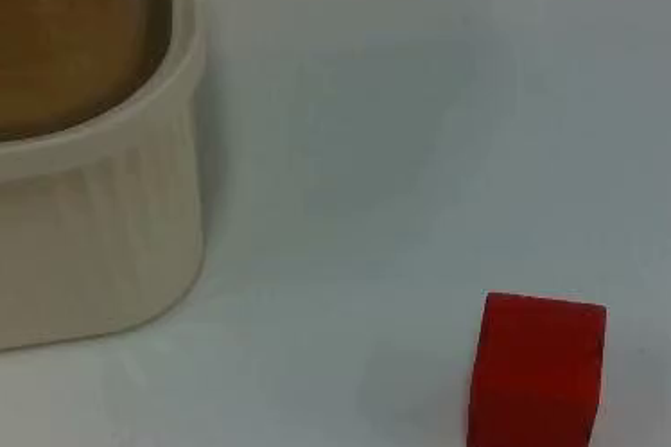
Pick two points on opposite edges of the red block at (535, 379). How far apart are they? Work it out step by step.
Physical size ≈ 4.8 cm
Opposite edges: (473, 371), (601, 388)
Size in pixels = √((601 - 473)² + (388 - 371)²) = 129 px
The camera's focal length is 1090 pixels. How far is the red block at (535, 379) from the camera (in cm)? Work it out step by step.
Distance from the camera = focal length × physical size / size in pixels = 1090 × 4.8 / 129 = 40.6 cm
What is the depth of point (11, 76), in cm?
41.4
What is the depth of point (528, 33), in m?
0.64
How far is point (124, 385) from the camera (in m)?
0.49
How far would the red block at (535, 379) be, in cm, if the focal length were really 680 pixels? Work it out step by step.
Distance from the camera = focal length × physical size / size in pixels = 680 × 4.8 / 129 = 25.3 cm
